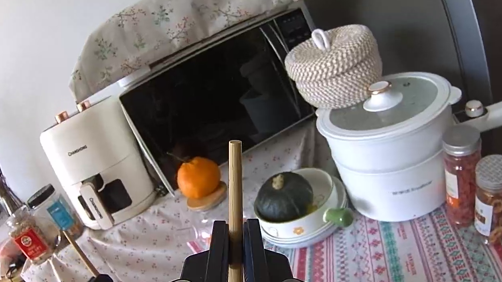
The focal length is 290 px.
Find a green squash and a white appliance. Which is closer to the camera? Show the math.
Green squash: at (286, 197), depth ~ 49.0 cm
White appliance: at (92, 152), depth ~ 64.2 cm
Compare the depths: 49.0 < 64.2
Answer: green squash
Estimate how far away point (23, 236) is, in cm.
61.9
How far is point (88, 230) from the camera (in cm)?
69.8
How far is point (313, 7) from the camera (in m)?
0.70
